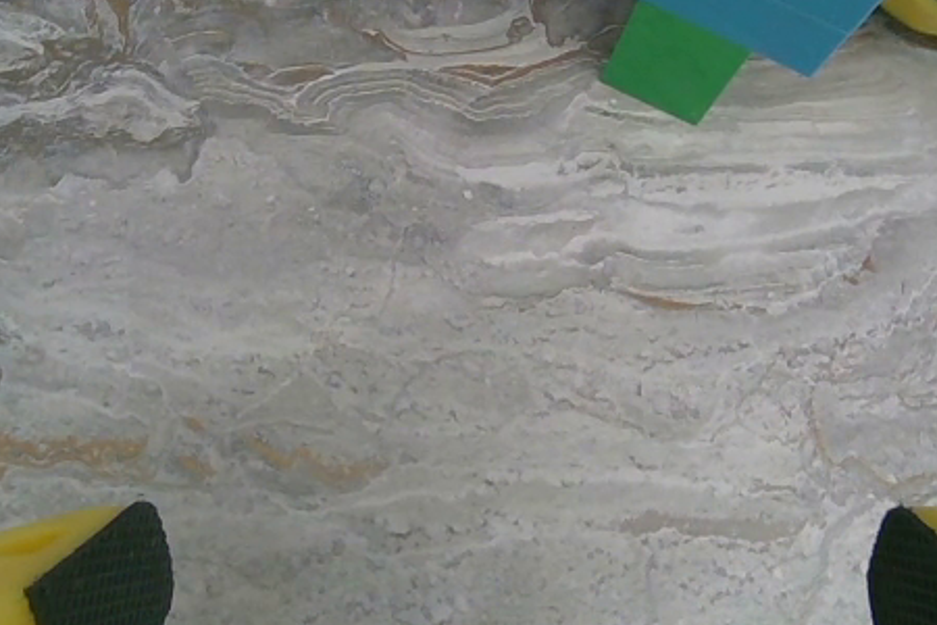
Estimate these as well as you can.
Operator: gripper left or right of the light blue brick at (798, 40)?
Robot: left
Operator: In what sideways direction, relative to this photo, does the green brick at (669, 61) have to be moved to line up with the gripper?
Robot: left
